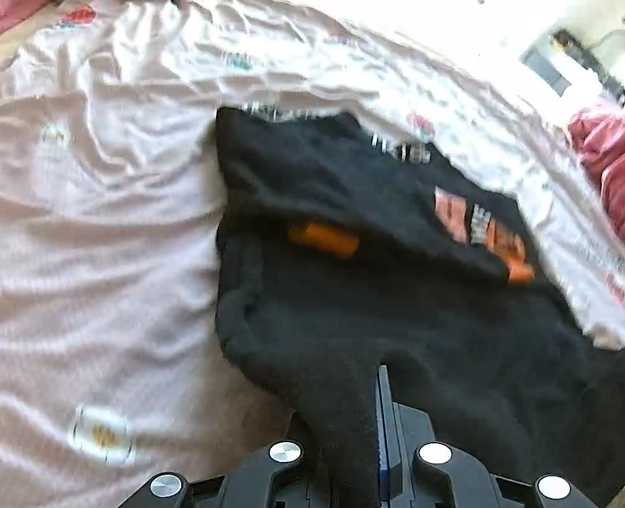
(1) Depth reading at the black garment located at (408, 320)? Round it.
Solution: ~27 cm
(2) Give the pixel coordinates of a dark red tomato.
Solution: Not visible
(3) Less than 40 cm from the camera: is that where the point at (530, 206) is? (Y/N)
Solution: N
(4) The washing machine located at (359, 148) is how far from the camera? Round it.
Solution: Can't see any washing machine
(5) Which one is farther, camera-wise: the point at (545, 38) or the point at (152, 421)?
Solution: The point at (545, 38)
